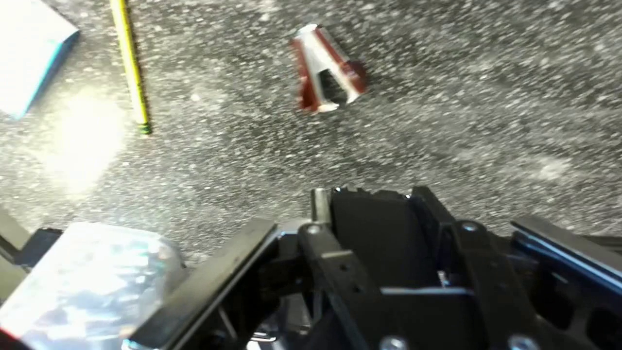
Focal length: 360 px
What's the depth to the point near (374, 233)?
The point near (374, 233) lies at roughly 140 millimetres from the camera.
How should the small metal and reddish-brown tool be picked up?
By its sides, avoiding the pointed tips.
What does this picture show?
A black gripper is over a speckled grey surface with a staple remover, a yellow pencil, a pale blue-edged object and a shiny clear object on it.
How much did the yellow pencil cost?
I can't tell the pencil's price from the photo.
